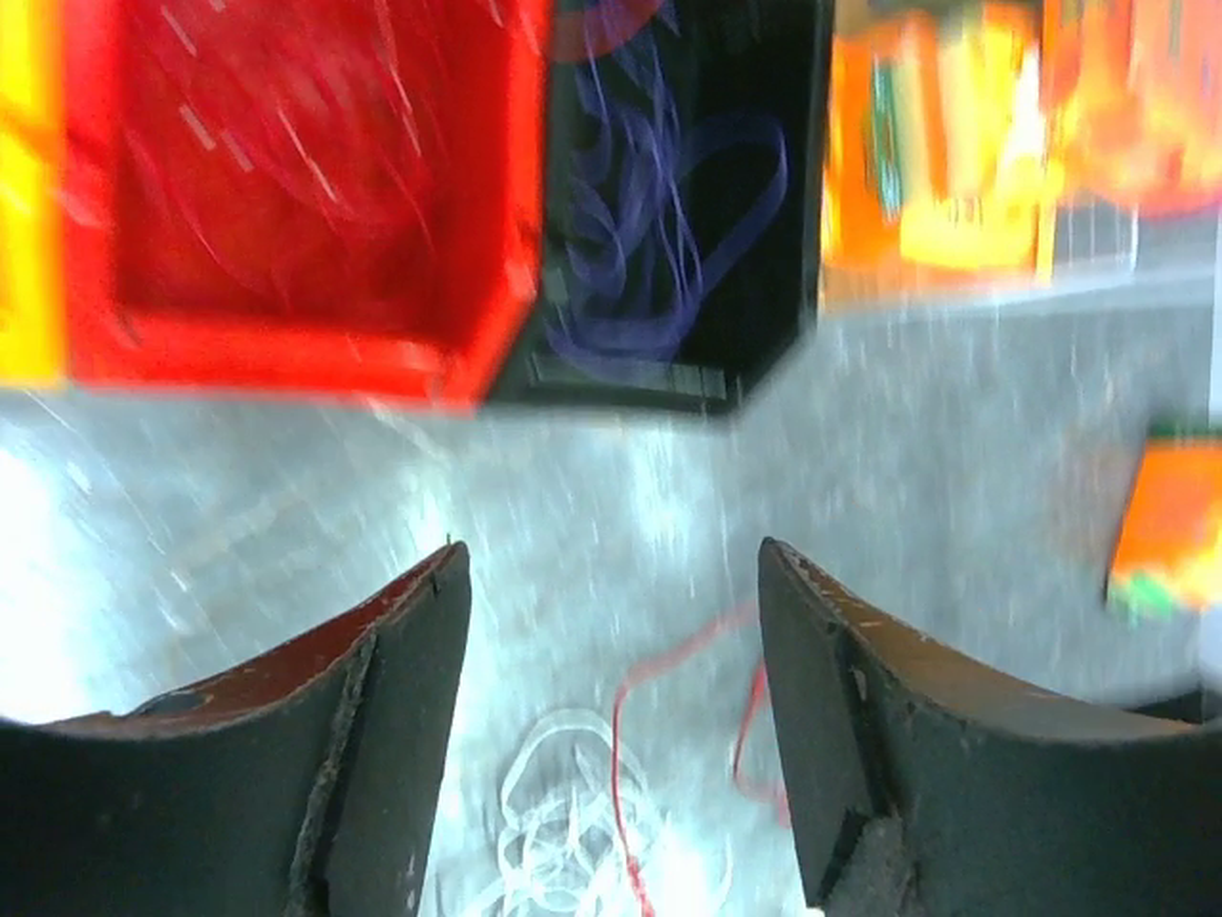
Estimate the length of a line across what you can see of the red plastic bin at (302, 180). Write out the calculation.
Actual size ≈ 12.0 cm
Opposite edges: (63, 199), (541, 204)
Size in pixels = √((541 − 63)² + (204 − 199)²) = 478 px
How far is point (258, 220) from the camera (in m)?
0.254
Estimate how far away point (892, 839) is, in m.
0.075
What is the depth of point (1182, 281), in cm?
62.3
